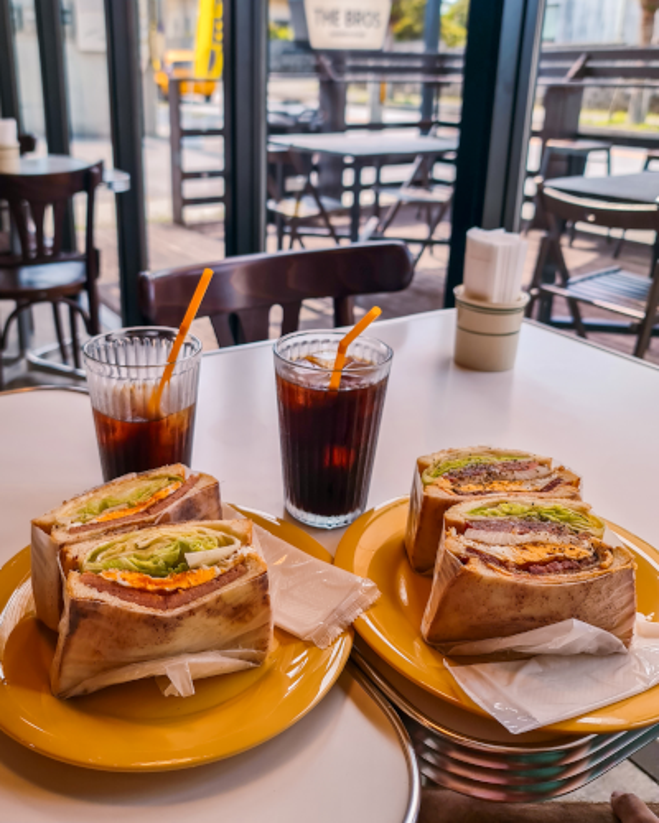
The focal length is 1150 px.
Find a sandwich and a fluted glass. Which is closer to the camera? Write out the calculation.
Sandwich: pixel (160, 603), depth ≈ 64.2 cm
Fluted glass: pixel (132, 399), depth ≈ 81.0 cm
Comparison: 64.2 < 81.0
Answer: sandwich
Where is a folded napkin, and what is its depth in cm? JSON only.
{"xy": [310, 590], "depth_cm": 71.6}
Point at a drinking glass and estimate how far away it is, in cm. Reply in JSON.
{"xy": [328, 423], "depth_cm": 79.7}
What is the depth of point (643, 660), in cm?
67.3
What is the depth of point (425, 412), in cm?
102.9
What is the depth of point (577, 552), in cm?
69.4
